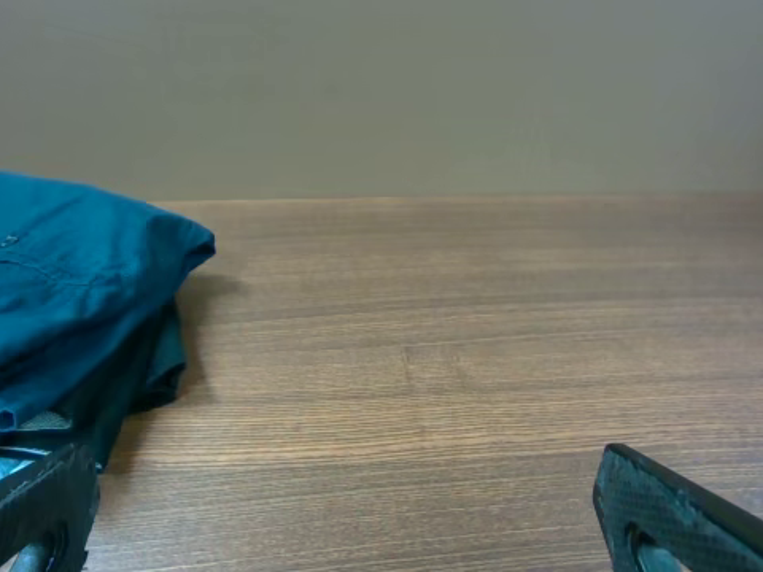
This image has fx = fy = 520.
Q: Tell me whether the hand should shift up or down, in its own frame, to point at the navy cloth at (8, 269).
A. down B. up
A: A. down
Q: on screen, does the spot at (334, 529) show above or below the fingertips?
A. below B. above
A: A. below
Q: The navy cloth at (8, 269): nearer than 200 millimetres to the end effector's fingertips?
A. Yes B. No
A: B. No
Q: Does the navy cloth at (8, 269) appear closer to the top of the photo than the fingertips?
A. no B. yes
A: B. yes
